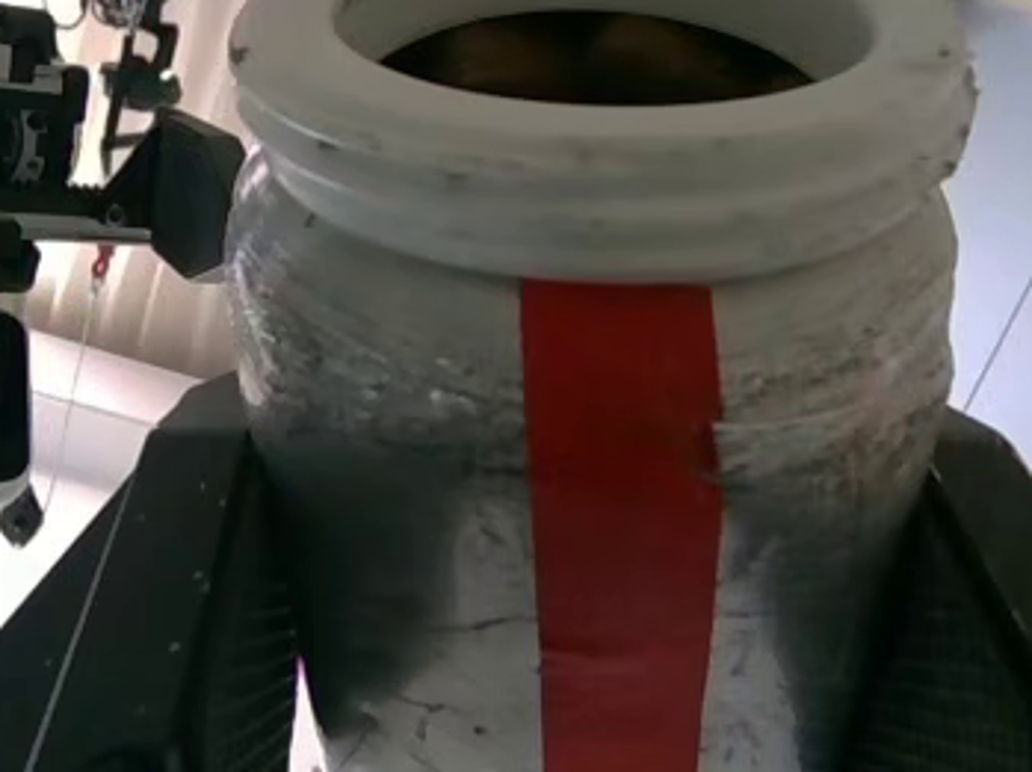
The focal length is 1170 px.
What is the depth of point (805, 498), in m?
0.064
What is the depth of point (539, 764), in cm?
7.3
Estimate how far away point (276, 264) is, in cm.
6.6
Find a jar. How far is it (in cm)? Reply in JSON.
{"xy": [598, 371], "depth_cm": 5.9}
